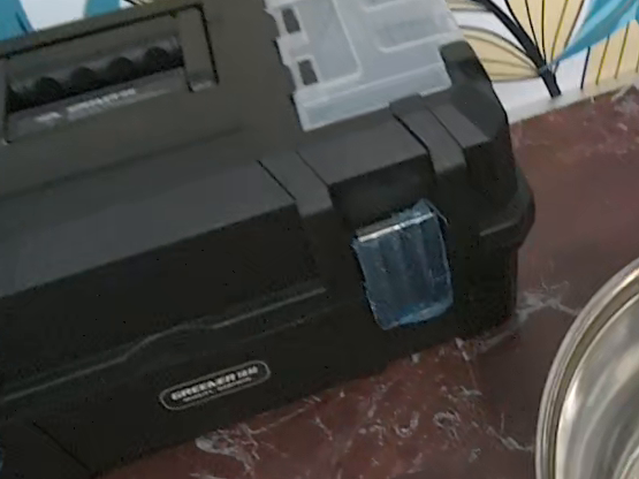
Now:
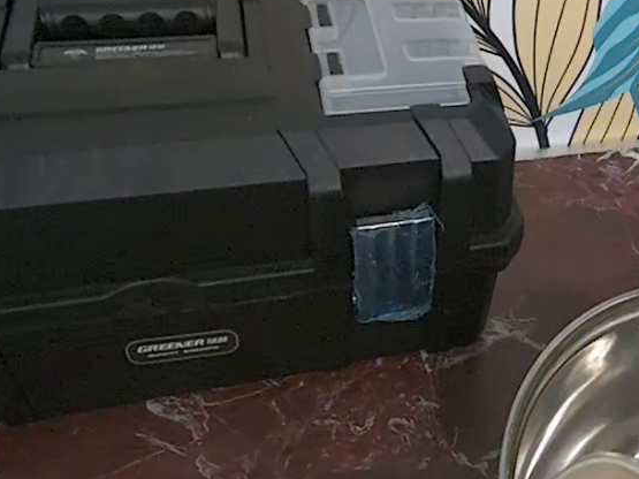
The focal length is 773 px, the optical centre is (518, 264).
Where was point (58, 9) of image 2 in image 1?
[27, 74]
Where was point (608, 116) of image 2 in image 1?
[617, 50]
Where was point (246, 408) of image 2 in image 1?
[292, 428]
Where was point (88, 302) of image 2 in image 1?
[108, 365]
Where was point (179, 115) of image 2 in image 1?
[157, 163]
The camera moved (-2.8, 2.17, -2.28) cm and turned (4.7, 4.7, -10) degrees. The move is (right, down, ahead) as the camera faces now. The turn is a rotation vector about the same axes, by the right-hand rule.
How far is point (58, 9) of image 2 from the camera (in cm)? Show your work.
Same point in image 1: (27, 74)
Lens distortion: small, but non-square pixels can throw off triangulation
Depth by eye ≈ 43.8 cm
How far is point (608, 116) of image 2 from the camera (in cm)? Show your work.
Same point in image 1: (617, 50)
Lens distortion: small, but non-square pixels can throw off triangulation
Depth by eye ≈ 73.0 cm
